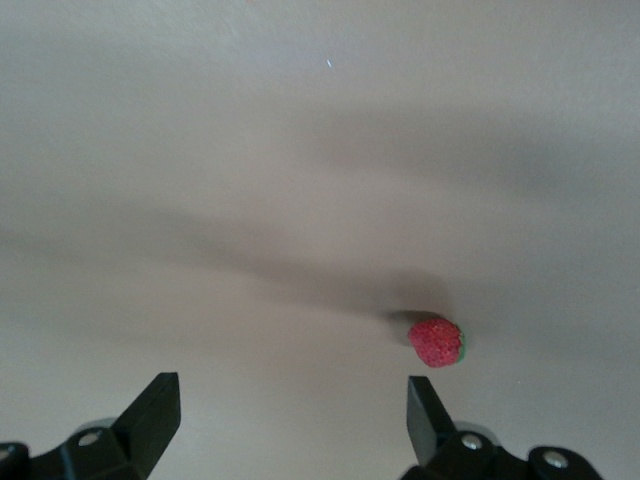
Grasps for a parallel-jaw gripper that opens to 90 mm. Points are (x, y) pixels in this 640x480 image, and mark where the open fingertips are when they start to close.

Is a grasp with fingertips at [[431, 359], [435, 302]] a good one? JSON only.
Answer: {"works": true}

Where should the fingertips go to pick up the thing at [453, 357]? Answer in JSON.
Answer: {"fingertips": [[405, 361], [468, 301]]}

